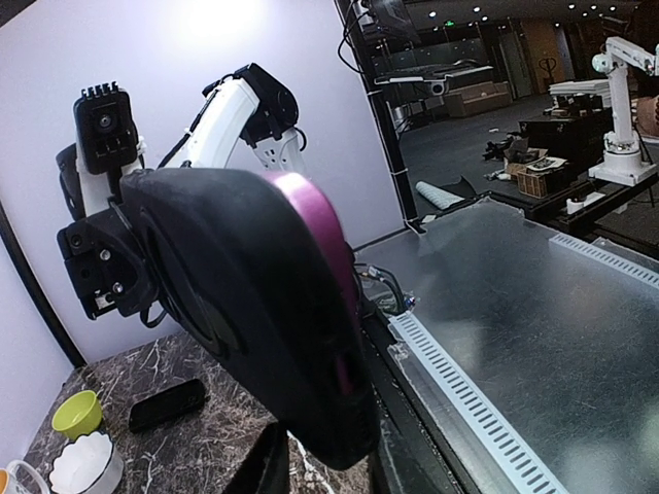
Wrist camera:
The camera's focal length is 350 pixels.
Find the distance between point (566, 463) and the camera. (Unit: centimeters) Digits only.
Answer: 23.9
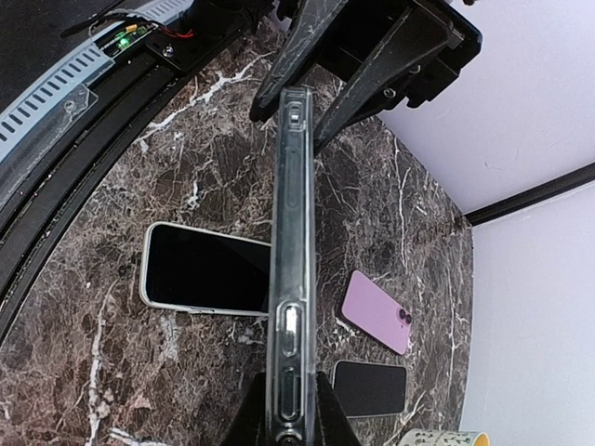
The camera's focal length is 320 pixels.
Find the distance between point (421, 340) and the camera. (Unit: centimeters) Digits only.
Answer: 46.5
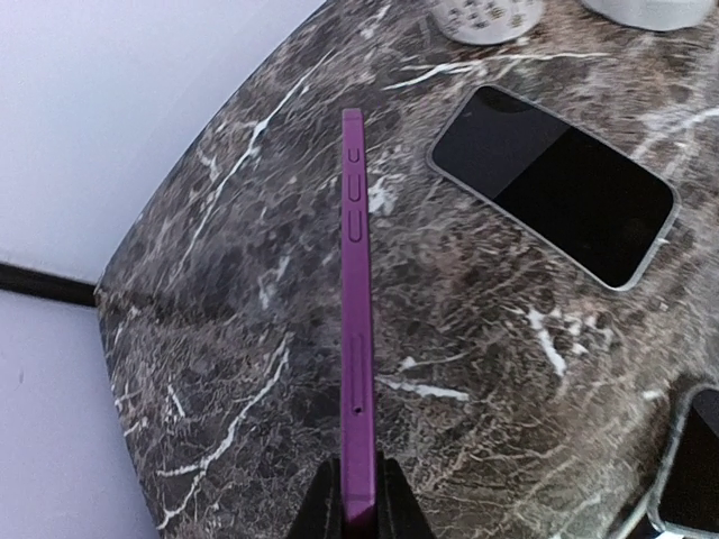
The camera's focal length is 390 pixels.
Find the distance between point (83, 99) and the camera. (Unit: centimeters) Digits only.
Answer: 32.5
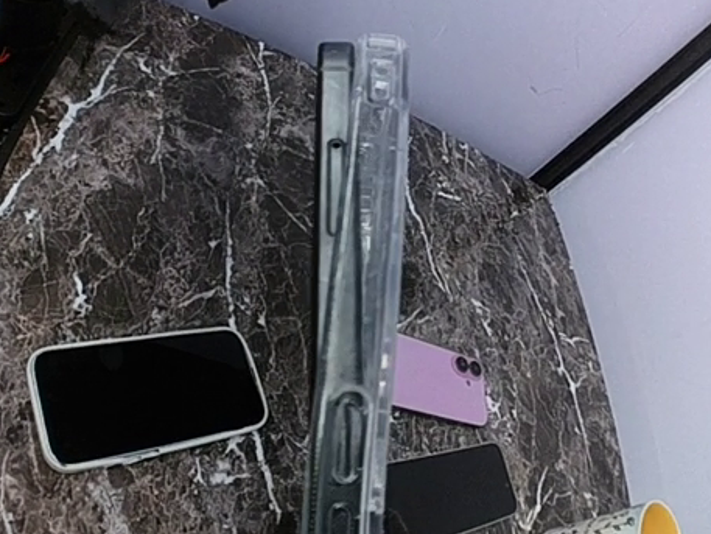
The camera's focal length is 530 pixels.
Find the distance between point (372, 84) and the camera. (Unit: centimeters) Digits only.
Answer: 9.5
